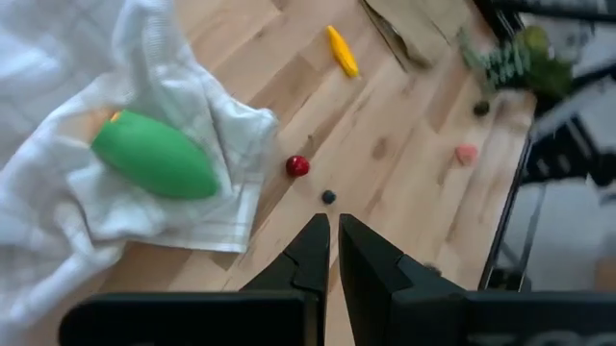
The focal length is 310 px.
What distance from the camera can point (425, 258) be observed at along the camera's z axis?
1.327 feet

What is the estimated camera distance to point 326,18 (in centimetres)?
38.3

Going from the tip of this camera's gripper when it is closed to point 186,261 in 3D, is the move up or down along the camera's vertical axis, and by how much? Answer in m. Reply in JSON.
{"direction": "down", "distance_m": 0.054}

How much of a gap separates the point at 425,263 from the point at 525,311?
400 mm

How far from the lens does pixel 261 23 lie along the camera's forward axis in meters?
0.335

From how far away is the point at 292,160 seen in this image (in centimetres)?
31.1

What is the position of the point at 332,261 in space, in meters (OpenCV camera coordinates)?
(0.024, 0.092, 0.334)

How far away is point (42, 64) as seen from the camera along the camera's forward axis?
19.6cm

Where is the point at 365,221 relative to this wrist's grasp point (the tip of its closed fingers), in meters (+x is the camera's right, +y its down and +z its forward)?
(0.055, 0.034, 0.255)

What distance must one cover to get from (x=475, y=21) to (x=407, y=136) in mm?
317

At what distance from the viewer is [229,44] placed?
1.025 ft

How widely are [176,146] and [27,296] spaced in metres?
0.131

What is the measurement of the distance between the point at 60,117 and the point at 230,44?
169 millimetres

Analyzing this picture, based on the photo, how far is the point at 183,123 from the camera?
0.801 ft

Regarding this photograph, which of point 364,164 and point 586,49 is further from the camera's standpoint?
point 586,49

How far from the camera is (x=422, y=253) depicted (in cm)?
40.2

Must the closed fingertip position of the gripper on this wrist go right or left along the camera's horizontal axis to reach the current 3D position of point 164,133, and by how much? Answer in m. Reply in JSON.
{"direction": "left", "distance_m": 0.116}

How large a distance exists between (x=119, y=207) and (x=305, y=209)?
170 mm

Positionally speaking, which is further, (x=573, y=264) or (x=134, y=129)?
(x=573, y=264)

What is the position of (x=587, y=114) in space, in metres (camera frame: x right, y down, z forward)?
(0.642, -0.141, 0.713)

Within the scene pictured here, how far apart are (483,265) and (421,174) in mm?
176

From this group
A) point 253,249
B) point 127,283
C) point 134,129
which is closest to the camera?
point 134,129

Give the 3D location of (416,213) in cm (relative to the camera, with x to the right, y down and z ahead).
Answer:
(14.0, 5.0, 40.8)

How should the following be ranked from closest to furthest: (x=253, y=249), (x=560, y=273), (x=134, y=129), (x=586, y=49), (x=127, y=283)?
(x=134, y=129), (x=127, y=283), (x=253, y=249), (x=586, y=49), (x=560, y=273)

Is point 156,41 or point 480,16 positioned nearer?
point 156,41

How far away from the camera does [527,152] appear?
582 millimetres

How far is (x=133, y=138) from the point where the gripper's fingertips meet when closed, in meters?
0.174
